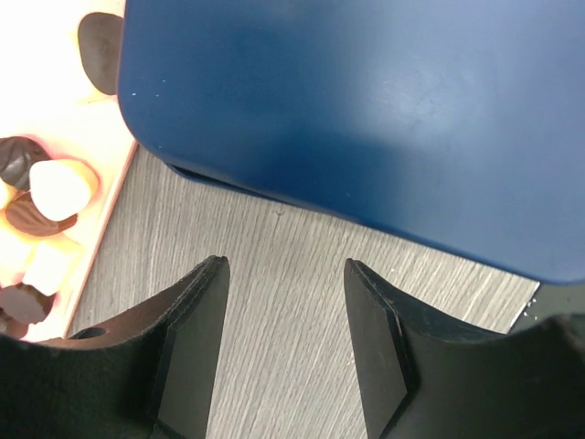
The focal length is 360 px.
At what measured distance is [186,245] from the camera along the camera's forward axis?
21.6cm

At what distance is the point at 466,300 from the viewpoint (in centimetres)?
21.3

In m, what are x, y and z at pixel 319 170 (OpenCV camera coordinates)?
(0.009, -0.017, 0.119)

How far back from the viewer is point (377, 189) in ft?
0.39

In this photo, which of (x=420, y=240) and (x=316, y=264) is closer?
(x=420, y=240)

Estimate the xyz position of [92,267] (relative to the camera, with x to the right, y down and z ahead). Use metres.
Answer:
(-0.128, 0.029, 0.228)

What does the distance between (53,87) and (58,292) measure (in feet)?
0.43

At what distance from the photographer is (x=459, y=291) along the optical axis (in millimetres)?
212

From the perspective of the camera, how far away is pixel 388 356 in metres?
0.09

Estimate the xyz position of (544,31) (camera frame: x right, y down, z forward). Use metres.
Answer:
(0.069, -0.052, 0.098)

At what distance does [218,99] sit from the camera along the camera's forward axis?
112mm

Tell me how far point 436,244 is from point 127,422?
0.11m

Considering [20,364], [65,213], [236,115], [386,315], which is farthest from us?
[65,213]

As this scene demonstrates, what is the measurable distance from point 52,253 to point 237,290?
110mm

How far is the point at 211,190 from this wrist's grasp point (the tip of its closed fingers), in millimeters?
76

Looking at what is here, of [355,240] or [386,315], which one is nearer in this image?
[386,315]

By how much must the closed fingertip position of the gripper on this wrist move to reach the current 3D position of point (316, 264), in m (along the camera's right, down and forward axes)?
(0.017, 0.007, 0.064)

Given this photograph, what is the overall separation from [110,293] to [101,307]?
0.049 ft

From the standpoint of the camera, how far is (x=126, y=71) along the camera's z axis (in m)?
0.11

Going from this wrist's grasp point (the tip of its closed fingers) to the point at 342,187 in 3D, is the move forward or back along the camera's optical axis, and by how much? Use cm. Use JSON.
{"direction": "back", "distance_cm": 2.9}

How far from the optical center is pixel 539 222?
0.12m

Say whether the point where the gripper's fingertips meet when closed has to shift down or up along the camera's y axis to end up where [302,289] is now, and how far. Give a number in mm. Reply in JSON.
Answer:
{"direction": "down", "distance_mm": 23}

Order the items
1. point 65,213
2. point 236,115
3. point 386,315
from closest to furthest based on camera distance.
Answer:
point 386,315 < point 236,115 < point 65,213

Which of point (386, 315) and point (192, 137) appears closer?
point (386, 315)

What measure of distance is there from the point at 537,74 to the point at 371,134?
49 millimetres

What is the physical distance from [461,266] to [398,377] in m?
0.15

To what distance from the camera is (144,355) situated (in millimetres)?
64
